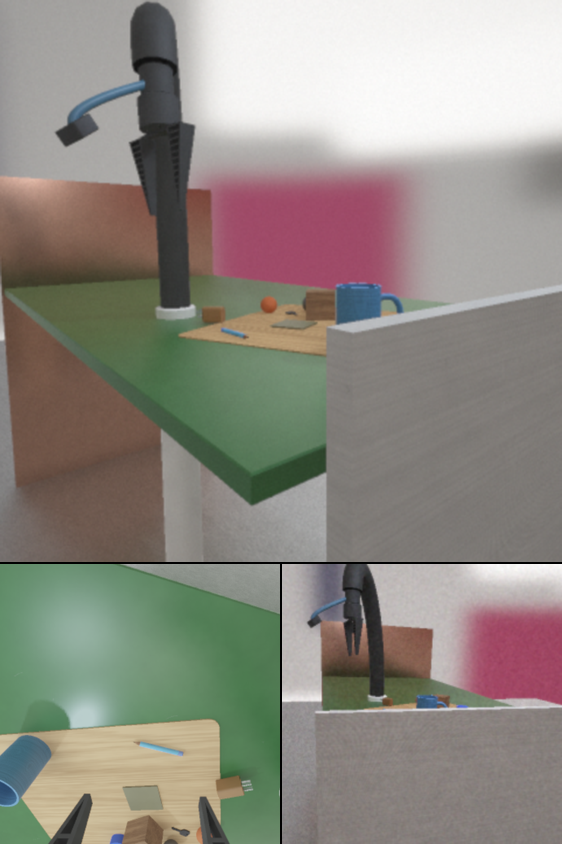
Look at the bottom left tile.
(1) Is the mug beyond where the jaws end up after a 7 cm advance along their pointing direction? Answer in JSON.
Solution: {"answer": true}
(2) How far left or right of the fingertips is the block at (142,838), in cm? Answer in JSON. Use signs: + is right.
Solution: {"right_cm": -2.9}
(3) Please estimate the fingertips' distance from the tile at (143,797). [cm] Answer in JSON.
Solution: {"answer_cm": 34.4}
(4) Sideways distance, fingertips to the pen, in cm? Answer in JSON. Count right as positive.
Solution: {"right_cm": 0.4}
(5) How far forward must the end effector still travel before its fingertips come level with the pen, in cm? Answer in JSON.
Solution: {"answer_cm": 21.0}
